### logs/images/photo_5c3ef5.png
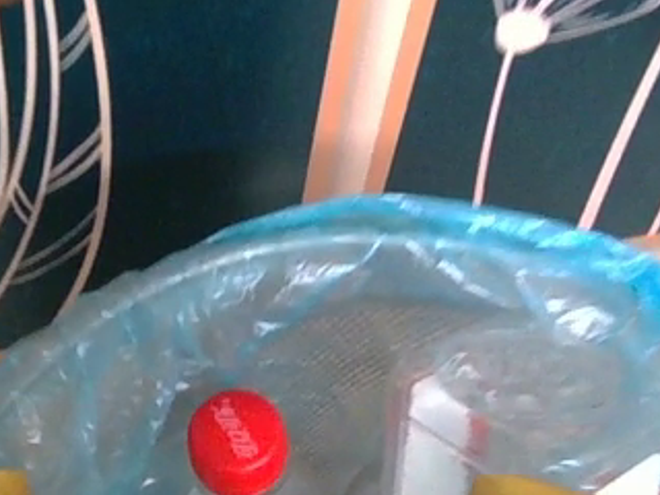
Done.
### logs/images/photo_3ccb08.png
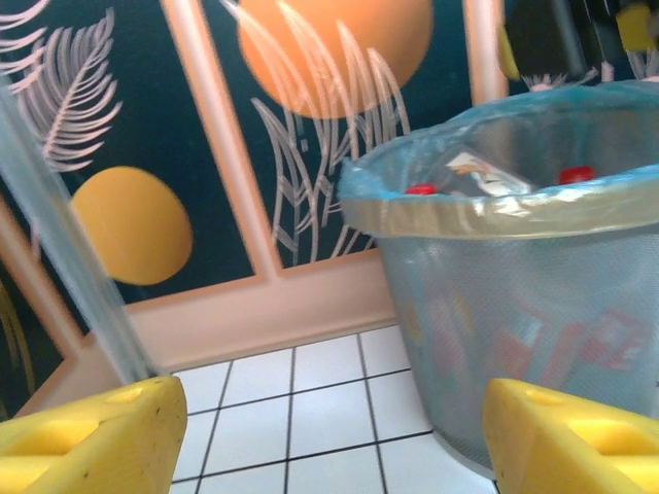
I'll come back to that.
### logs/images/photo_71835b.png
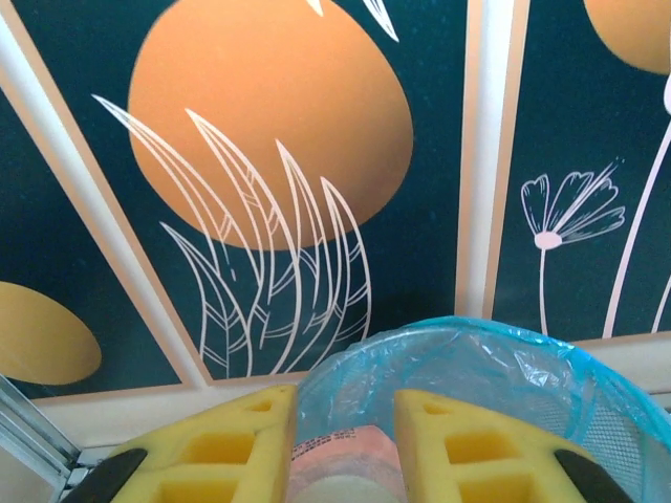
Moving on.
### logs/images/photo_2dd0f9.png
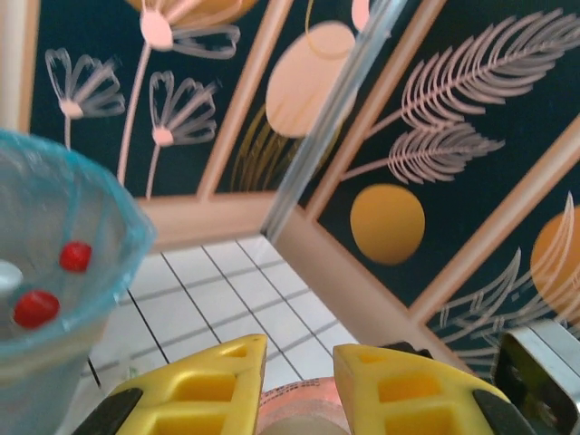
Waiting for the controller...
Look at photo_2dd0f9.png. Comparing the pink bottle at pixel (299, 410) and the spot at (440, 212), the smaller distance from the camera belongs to the pink bottle at pixel (299, 410).
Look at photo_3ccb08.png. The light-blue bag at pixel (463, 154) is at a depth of 15.7 inches.
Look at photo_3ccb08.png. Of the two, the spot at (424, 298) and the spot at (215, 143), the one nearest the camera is the spot at (424, 298).
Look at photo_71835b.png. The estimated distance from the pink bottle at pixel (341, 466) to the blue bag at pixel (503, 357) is 9.2 inches.
